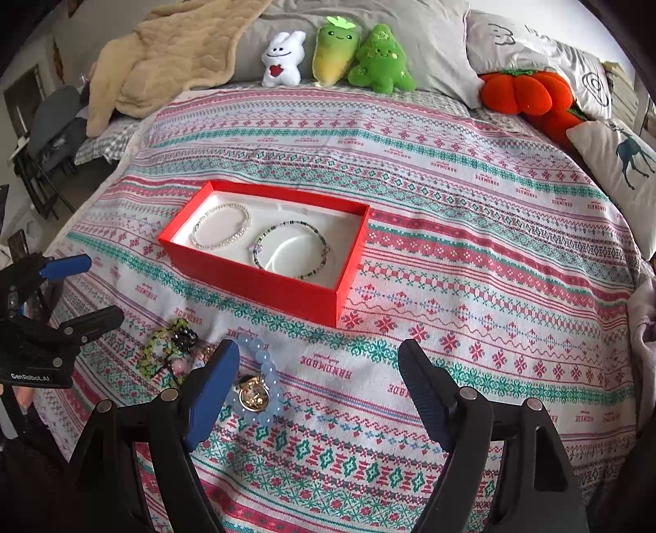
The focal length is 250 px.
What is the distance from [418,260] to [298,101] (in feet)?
1.266

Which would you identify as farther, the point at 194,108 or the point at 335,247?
the point at 194,108

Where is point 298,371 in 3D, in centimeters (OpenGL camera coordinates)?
(-1.8, -7.4, -18.8)

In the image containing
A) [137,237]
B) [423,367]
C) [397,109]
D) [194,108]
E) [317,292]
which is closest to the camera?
[423,367]

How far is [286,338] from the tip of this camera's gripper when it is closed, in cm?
7.7

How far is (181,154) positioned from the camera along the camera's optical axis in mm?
359

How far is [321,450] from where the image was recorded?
0.150m

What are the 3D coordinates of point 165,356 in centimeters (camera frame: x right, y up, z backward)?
(-14.7, -7.5, -19.6)

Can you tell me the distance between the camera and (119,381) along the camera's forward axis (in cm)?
17.4

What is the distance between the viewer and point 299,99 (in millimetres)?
400

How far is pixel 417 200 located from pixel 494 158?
0.643ft

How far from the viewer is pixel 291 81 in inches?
20.17

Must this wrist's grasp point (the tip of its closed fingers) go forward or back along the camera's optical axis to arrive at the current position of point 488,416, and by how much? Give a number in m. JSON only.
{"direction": "back", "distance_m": 0.074}

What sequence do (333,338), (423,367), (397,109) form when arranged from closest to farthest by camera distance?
(423,367) < (333,338) < (397,109)

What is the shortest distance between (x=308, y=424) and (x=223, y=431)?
0.069 meters

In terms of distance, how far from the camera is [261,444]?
155 mm

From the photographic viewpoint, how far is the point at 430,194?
0.951 ft

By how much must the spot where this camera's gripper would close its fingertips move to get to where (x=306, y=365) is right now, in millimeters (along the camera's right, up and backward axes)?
(-13, -33, -60)

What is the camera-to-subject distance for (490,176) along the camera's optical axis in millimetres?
293

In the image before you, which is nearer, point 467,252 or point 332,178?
point 467,252

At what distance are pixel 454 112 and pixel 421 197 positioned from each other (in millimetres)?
384

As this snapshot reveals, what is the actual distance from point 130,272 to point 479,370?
0.382 meters

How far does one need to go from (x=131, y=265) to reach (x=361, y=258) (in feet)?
0.904

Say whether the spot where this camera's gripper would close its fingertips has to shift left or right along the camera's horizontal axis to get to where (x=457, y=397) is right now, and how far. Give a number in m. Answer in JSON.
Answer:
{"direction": "right", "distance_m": 0.044}

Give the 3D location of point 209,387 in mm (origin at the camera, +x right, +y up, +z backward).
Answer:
(-40, -40, -78)

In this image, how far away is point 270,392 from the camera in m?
0.179
